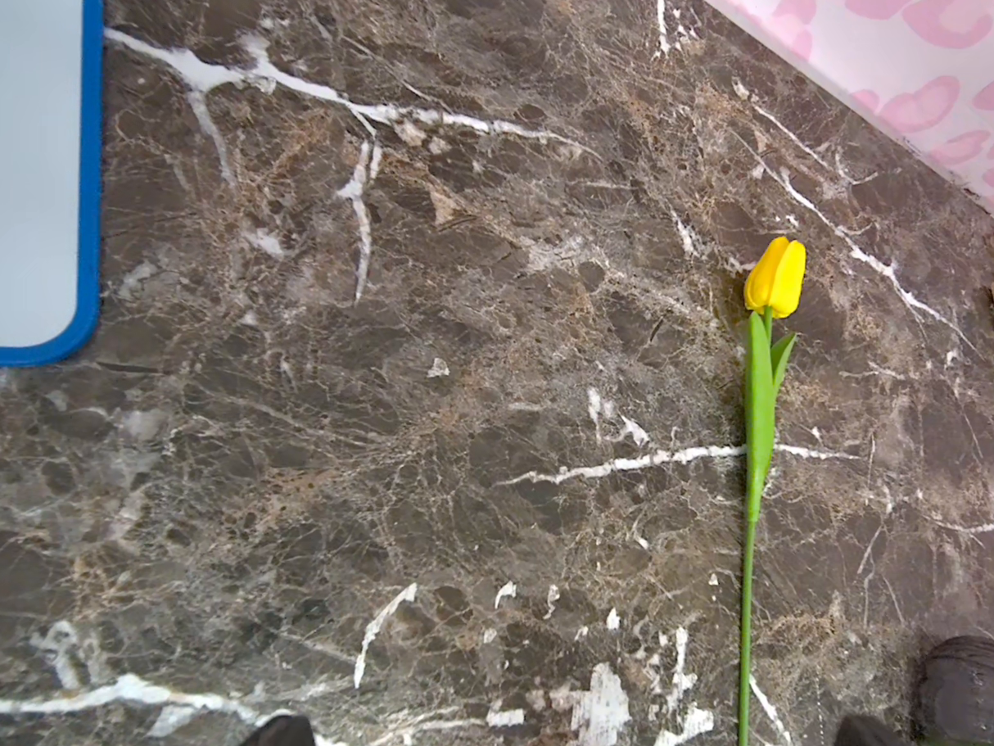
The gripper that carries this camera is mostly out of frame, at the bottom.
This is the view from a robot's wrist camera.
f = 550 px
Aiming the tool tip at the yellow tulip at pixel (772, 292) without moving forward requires 12 centimetres to the right and 1 centimetre up.
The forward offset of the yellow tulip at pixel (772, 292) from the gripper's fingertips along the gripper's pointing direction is 28 centimetres.
